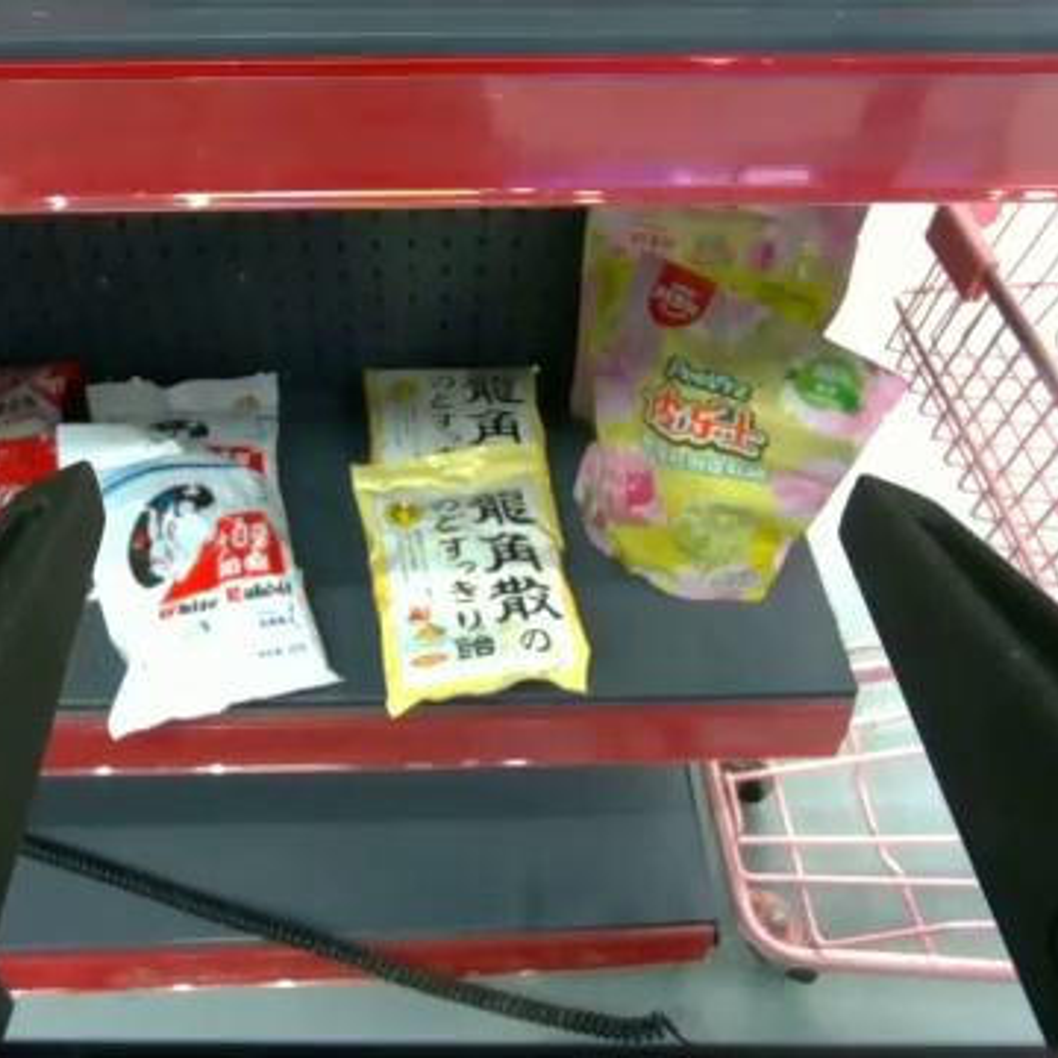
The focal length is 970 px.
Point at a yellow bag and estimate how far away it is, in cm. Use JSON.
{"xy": [471, 571], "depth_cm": 61.8}
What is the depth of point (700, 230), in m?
0.601
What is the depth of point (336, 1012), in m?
0.917
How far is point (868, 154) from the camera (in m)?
0.271
